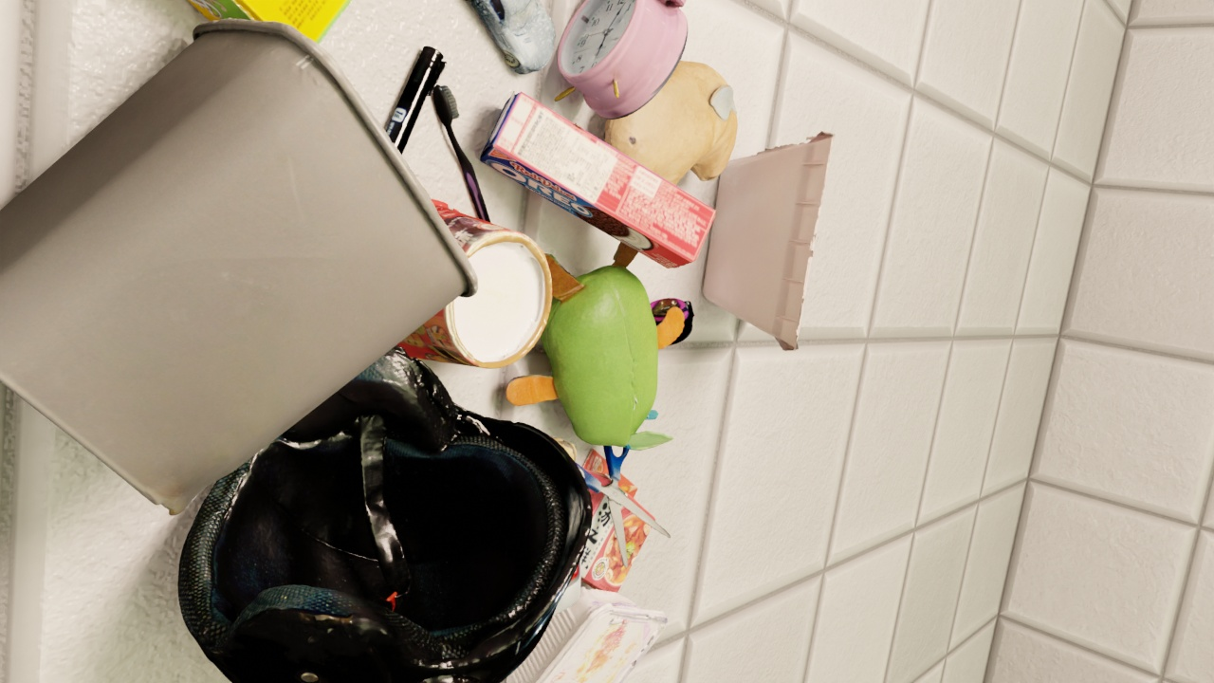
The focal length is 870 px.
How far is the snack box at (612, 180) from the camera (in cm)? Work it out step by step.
Endpoints: (495, 123), (702, 245)
True size ≈ 21.1 cm
Size in the image = √((702 - 495)² + (245 - 123)²) = 240 px
Distance from the camera = focal length · true size / size in the image = 870 · 21.1 / 240 = 76.5 cm
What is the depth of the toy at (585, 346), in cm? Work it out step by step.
Endpoints: (646, 291), (574, 431)
True size ≈ 15.6 cm
Size in the image = √((646 - 574)² + (431 - 291)²) = 157 px
Distance from the camera = focal length · true size / size in the image = 870 · 15.6 / 157 = 86.4 cm
